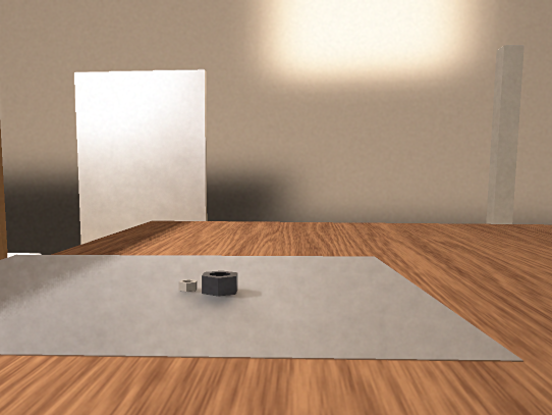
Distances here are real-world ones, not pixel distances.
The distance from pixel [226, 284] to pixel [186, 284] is 1.3 inches.
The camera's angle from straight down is 86°.
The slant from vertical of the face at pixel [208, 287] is 0°.
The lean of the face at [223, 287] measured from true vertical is 0°.
